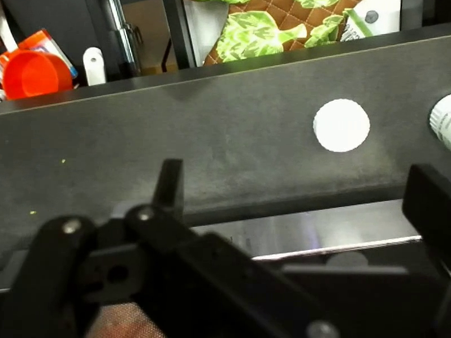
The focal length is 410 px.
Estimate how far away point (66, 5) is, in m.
0.489
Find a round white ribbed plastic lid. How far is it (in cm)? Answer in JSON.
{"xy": [342, 125], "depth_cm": 41.3}
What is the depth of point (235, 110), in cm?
41.1
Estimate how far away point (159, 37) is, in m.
0.505
